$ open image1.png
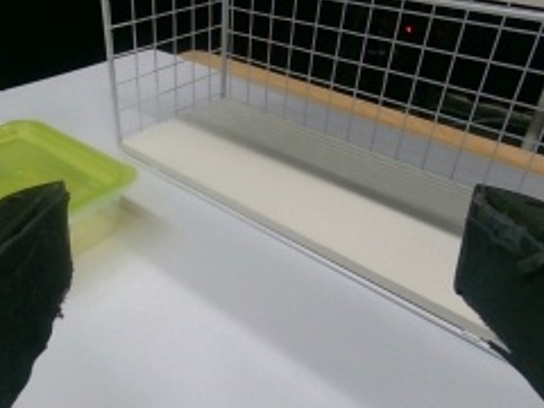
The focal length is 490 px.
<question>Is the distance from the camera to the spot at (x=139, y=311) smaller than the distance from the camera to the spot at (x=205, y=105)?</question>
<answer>Yes.</answer>
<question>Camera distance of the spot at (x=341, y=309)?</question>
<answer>12.9 in.</answer>
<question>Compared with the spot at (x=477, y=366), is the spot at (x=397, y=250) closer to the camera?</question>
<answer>No.</answer>
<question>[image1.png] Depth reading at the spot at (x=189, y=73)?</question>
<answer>26.0 in.</answer>
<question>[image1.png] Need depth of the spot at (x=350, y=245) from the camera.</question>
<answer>14.2 in.</answer>
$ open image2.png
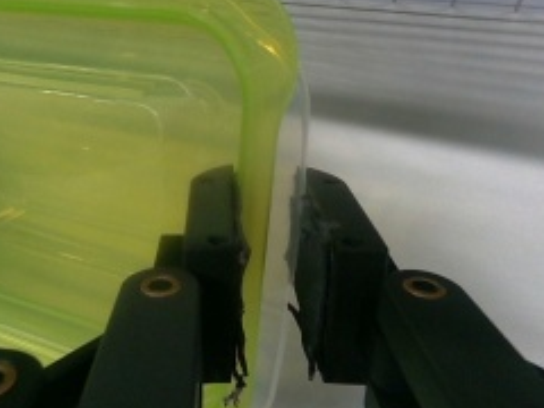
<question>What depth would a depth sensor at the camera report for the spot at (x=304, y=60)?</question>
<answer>8.8 in.</answer>
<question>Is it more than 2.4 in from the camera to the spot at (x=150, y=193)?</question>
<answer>Yes.</answer>
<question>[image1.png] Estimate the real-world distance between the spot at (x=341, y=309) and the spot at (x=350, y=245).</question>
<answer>2.0 in.</answer>
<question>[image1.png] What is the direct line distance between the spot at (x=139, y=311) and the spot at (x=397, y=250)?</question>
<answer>7.2 in.</answer>
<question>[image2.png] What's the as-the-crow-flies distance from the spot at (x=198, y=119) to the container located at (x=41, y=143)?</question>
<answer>2.0 in.</answer>
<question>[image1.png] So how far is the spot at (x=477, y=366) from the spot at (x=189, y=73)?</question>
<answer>19.9 in.</answer>
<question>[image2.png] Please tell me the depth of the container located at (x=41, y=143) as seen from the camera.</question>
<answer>5.4 in.</answer>
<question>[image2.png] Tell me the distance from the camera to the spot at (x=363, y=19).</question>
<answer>9.1 in.</answer>
